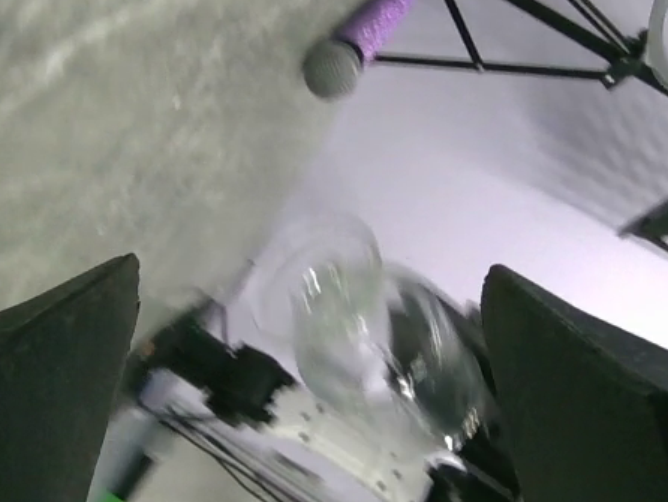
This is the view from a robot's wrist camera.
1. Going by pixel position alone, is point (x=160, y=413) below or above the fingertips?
In the image, point (x=160, y=413) is below the fingertips.
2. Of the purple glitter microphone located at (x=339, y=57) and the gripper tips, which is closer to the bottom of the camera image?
The gripper tips are nearer the bottom of the camera image than the purple glitter microphone located at (x=339, y=57).
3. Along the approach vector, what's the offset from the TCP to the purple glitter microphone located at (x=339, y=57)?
Around 14.1in forward.
